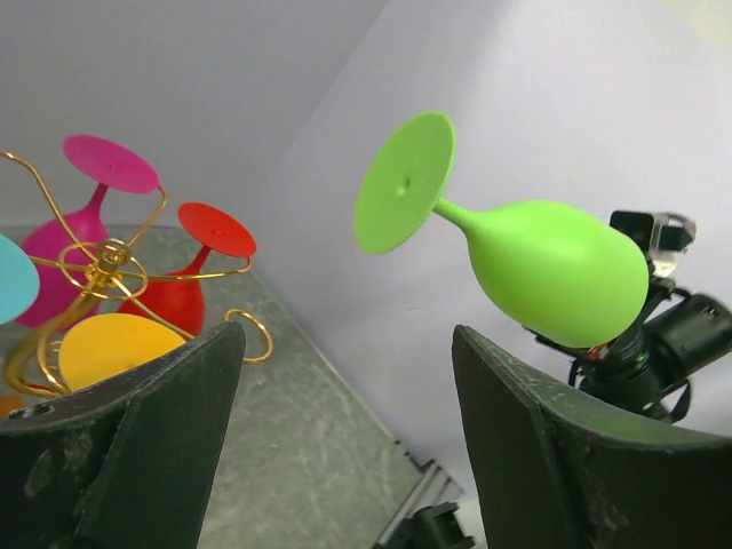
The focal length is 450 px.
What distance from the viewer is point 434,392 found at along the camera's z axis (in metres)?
0.916

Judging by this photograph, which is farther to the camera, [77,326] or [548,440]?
[77,326]

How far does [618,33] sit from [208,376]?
877mm

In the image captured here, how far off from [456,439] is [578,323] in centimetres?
71.8

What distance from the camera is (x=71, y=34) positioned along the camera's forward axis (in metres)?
0.551

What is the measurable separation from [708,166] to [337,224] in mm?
667

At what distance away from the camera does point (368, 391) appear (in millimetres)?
984

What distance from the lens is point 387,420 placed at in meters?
0.972

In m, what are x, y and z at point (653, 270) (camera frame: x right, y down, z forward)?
(0.237, -0.006, 0.364)

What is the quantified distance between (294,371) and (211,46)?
57.8 cm

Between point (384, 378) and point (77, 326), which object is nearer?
point (77, 326)

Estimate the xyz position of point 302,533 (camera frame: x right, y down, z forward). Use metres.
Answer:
(-0.087, 0.357, 0.619)

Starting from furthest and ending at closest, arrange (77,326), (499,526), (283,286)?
1. (283,286)
2. (77,326)
3. (499,526)

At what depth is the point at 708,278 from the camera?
714mm

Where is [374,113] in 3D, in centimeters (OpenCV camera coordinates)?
(2.0, -33.5, 91.6)

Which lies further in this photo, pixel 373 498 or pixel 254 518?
pixel 373 498

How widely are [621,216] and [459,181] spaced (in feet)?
1.561

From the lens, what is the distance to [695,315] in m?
0.385

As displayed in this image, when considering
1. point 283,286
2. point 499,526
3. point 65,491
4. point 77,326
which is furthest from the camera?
point 283,286

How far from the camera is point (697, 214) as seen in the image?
0.711 m

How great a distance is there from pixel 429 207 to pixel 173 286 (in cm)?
29.8

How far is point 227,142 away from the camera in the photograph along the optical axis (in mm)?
875

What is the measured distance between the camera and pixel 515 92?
79.9 cm
